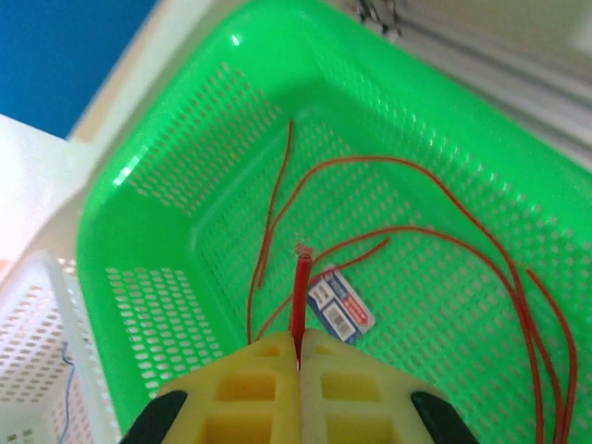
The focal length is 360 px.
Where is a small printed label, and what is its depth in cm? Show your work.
Position in the image: (334, 301)
Opposite edges: (319, 281), (360, 336)
Size in pixels = √((360 - 319)² + (336 - 281)²) = 69 px
True size ≈ 4.9 cm
Depth = focal length · true size / size in pixels = 360 · 4.9 / 69 = 25.6 cm
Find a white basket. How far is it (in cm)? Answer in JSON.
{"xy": [42, 316], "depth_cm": 35.0}
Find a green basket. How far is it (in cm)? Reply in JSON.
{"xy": [171, 228], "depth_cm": 33.9}
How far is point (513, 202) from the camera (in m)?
0.16
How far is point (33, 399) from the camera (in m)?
0.41
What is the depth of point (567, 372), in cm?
19.0
